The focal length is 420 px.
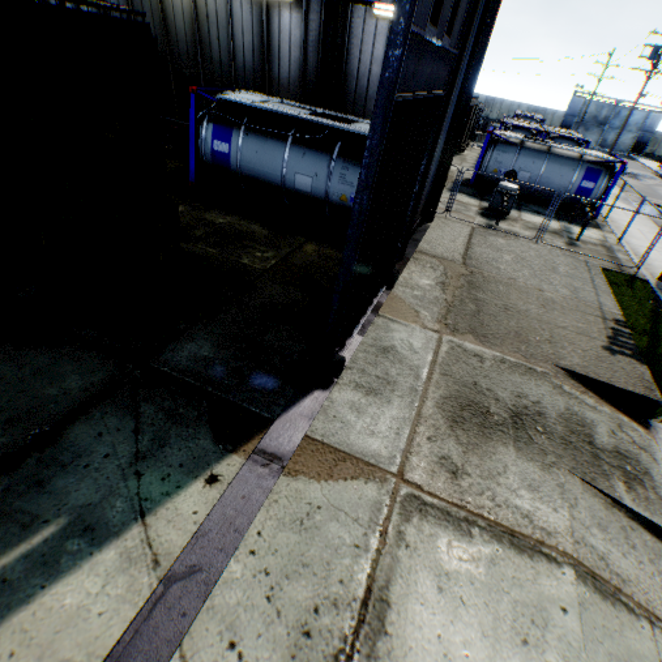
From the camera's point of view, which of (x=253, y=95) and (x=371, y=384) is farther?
(x=253, y=95)

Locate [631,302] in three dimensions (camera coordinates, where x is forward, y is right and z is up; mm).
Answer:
(13950, 9822, 961)

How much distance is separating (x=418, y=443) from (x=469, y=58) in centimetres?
1115

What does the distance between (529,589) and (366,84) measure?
1431 centimetres

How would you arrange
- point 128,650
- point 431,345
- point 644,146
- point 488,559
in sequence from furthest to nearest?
point 644,146, point 431,345, point 488,559, point 128,650

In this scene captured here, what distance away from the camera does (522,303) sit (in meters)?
11.2

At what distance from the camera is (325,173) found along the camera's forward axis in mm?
12239

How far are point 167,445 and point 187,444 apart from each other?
0.82 ft

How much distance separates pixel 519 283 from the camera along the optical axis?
12257 mm

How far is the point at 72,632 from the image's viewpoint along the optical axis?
12.4 feet

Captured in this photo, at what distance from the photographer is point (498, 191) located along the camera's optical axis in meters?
19.7

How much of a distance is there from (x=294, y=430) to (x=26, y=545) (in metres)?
3.27

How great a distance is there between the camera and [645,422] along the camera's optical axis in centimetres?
875

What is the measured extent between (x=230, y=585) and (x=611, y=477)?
20.1 feet

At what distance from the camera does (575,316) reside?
11128 mm

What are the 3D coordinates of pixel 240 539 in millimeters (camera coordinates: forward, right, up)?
(4703, -1009, -2318)

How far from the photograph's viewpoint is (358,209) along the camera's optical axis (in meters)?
5.50

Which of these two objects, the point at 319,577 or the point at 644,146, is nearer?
the point at 319,577

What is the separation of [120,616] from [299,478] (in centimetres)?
235

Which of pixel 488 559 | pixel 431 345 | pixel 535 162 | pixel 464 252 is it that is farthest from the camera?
pixel 535 162

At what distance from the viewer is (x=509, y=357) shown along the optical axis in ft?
29.3

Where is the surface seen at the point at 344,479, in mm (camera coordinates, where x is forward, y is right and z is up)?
(5663, 166, -1983)

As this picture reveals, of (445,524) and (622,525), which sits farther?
(622,525)
